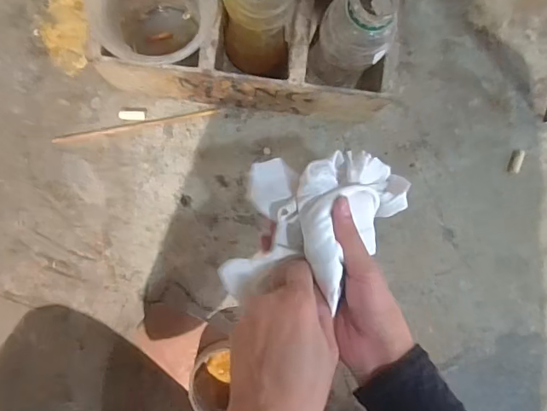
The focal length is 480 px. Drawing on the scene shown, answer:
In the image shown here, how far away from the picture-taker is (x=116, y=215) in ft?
1.837

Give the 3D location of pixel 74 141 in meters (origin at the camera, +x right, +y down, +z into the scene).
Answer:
(-0.236, -0.075, 0.565)

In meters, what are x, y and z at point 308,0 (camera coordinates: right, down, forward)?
(0.035, -0.202, 0.470)

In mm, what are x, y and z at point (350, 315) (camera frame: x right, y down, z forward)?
(61, 86, 374)

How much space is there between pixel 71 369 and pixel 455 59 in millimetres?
595

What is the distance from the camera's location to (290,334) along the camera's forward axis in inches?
12.53

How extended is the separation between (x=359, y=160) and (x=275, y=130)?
183 millimetres

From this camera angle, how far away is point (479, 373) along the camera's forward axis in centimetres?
58.3

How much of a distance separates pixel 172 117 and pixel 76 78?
0.121 metres

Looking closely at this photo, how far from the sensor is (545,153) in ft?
1.969

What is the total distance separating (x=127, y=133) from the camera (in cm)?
56.9

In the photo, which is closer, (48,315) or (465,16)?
(48,315)

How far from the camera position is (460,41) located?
59.9cm

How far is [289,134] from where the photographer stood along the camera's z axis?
579 mm

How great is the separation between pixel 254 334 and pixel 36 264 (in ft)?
1.132

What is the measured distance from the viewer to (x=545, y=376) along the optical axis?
0.581 metres

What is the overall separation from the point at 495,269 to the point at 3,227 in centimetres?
59.0

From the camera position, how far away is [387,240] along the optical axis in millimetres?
580

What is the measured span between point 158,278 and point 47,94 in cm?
25.6

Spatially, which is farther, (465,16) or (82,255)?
(465,16)
